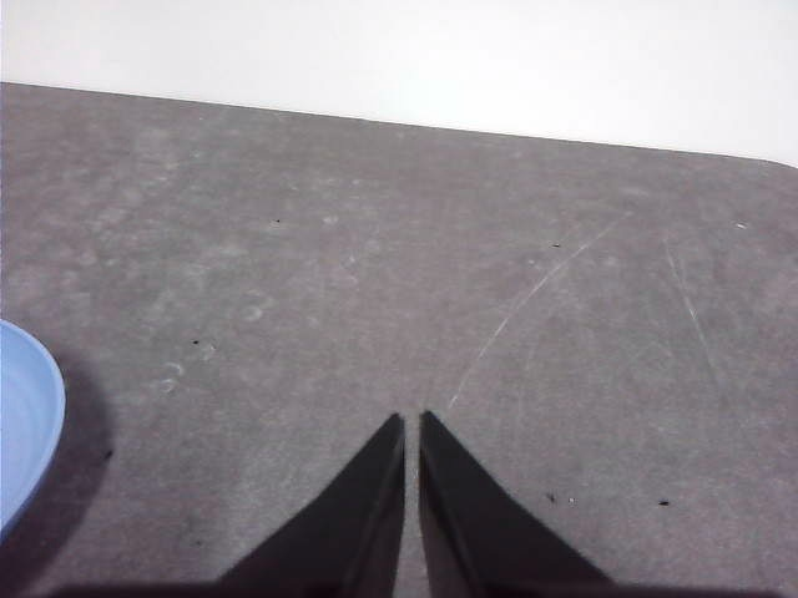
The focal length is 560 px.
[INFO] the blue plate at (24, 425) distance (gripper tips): 21.5cm
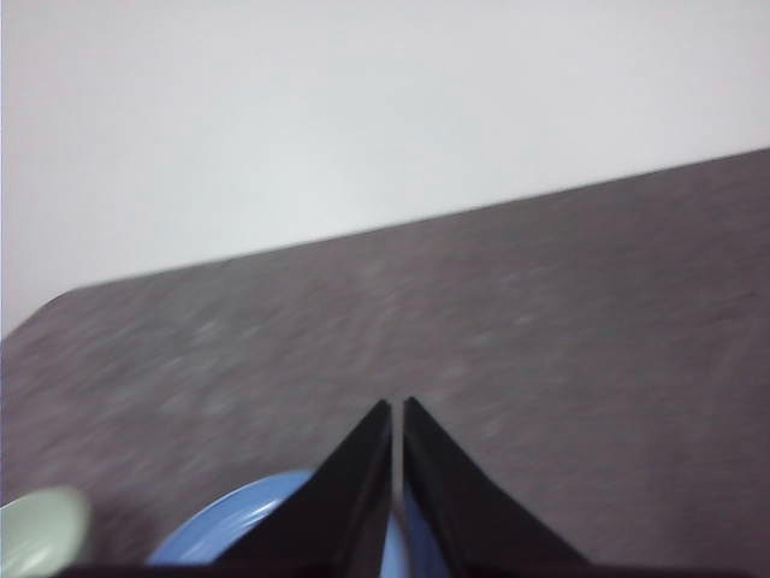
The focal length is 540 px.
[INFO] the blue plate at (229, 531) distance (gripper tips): 34.2cm
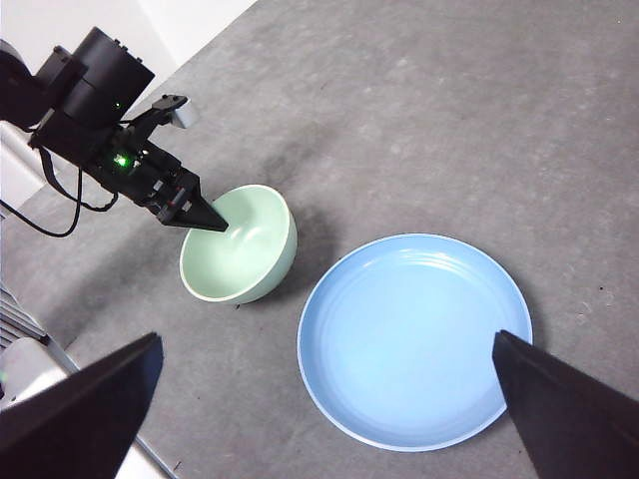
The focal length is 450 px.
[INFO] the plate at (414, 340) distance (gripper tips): 29.6cm
